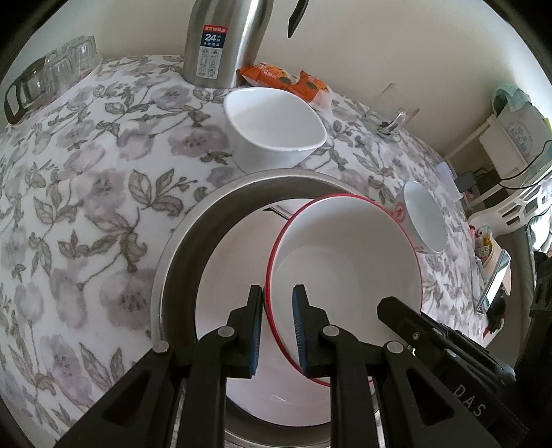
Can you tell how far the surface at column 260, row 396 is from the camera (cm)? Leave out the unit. 10.9
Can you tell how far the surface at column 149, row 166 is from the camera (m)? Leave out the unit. 0.198
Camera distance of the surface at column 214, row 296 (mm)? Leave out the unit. 123
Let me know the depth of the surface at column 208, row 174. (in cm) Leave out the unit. 21.7
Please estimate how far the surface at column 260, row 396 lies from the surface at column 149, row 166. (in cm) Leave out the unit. 24.2
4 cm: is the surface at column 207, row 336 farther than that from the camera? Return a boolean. true
